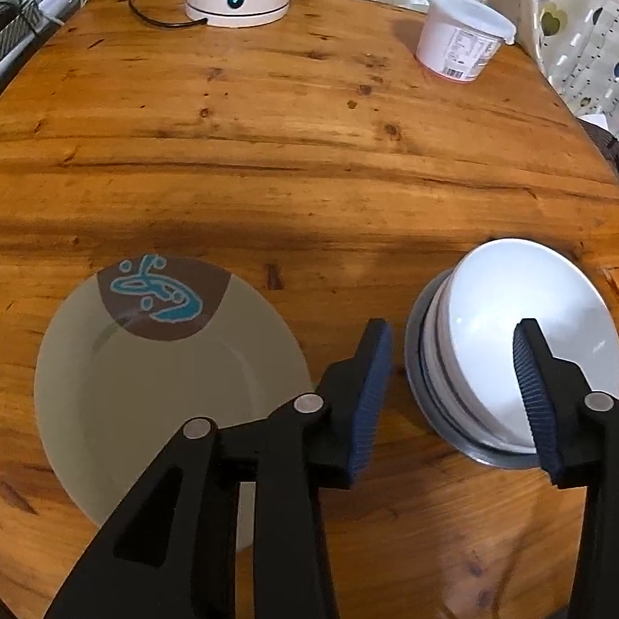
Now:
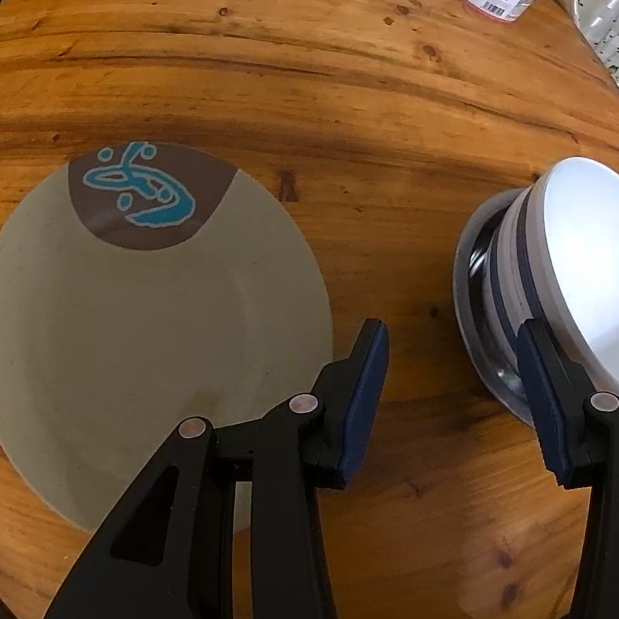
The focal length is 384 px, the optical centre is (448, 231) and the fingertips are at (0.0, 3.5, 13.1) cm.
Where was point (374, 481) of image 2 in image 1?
[356, 507]
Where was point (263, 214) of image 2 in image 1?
[254, 310]
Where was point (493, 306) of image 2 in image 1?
[437, 365]
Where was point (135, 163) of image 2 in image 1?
[150, 273]
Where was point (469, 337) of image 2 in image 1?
[420, 395]
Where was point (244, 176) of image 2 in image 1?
[237, 279]
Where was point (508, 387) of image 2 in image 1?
[460, 433]
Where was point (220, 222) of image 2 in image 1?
[223, 316]
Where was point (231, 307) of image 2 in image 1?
[237, 381]
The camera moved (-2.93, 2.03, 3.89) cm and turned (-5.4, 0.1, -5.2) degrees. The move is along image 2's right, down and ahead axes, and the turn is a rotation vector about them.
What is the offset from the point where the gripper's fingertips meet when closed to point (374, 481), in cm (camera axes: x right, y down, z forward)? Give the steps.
In image 1: (356, 507)
Lens distortion: too large to triangulate
Depth by eye: about 13.2 cm
Right of the camera: about -3.1 cm
Down from the camera: about 10.3 cm
Offset = (right, down, depth) - fingertips = (-3.1, 10.3, 13.2) - (0.0, 3.5, 13.1) = (-3.1, 6.8, 0.1) cm
Between the fingers? no
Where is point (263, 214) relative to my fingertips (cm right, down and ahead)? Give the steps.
In image 1: (254, 310)
Lens distortion: too large to triangulate
Depth by eye: about 13.4 cm
Right of the camera: about -7.0 cm
Down from the camera: about -0.6 cm
Offset = (right, down, depth) - fingertips = (-7.0, -0.6, 13.4) - (0.0, 3.5, 13.1) = (-7.0, -4.1, 0.3) cm
Between the fingers? no
